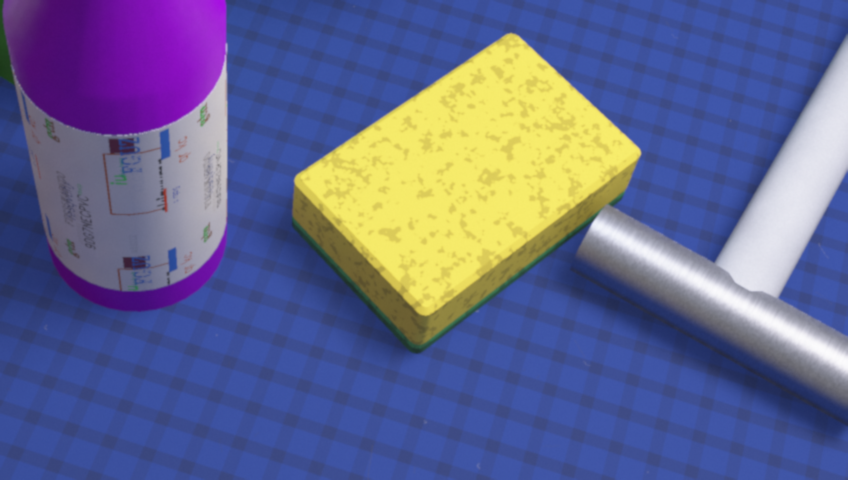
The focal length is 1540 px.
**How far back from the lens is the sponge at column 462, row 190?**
around 20.8 in

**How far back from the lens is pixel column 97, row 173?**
around 17.8 in

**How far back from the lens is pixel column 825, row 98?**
around 22.7 in

